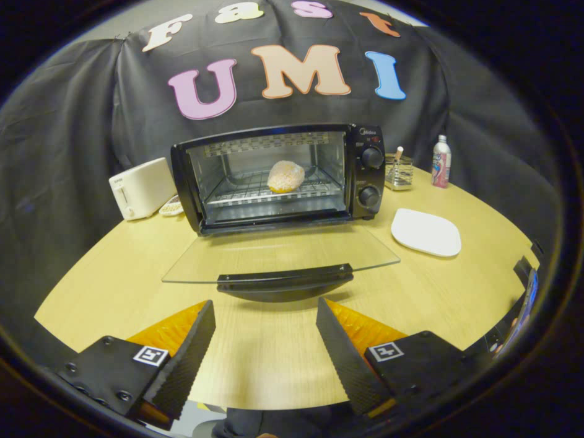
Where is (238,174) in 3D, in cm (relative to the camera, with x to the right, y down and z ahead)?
(-13.9, -13.6, 50.9)

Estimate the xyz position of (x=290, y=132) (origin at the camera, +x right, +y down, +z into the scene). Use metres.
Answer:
(0.001, -0.145, 0.272)

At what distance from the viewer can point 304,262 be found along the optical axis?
0.28m

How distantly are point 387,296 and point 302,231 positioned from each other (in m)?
0.20

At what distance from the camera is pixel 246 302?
0.723 feet

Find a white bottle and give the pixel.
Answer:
[441,161]

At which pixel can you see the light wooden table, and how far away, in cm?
(262, 361), 14.6 cm

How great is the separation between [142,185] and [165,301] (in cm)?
40.8

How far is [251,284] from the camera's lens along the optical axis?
0.588ft

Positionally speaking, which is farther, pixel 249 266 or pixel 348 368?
pixel 249 266

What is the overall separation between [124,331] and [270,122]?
81.8 cm

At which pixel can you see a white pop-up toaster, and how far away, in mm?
[140,187], 438 mm

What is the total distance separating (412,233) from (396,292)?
0.486ft

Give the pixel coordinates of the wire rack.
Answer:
(250,184)

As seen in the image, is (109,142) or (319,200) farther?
(109,142)

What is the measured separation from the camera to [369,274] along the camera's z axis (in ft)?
0.83

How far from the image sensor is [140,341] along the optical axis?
0.06m

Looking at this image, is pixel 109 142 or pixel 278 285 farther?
pixel 109 142

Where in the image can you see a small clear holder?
(399, 172)

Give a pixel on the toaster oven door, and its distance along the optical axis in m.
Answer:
[282,256], 0.300 m

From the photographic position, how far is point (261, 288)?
181mm

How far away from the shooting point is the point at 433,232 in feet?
1.02

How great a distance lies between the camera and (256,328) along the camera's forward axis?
7.29 inches
